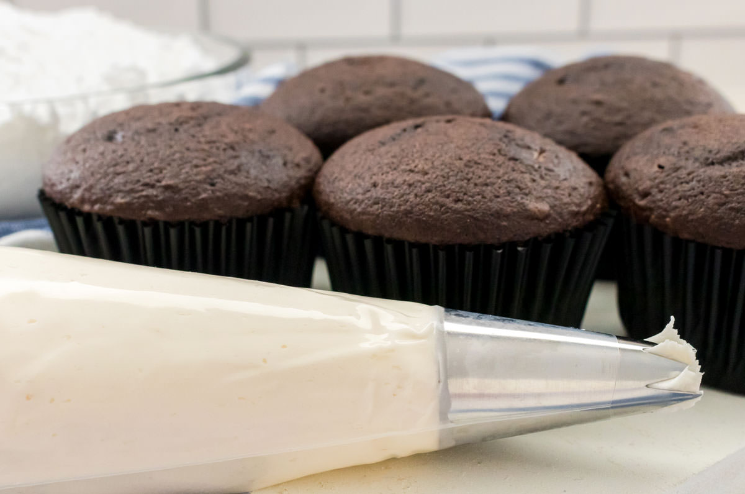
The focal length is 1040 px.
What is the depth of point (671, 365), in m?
0.195
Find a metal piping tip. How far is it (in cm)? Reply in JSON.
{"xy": [545, 377], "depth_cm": 19.5}
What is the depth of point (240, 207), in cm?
24.3
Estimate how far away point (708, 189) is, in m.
0.222
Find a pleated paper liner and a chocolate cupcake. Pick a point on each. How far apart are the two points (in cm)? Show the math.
Pleated paper liner: at (474, 271), depth ≈ 23.4 cm
Chocolate cupcake: at (463, 219), depth ≈ 22.8 cm
Offset in the image plane ≈ 1.2 cm
Depth offset = 23.4 − 22.8 = 0.6 cm
Distance = √(offset in the image plane² + depth offset²) = √(1.2² + 0.6²) = 1.3 cm
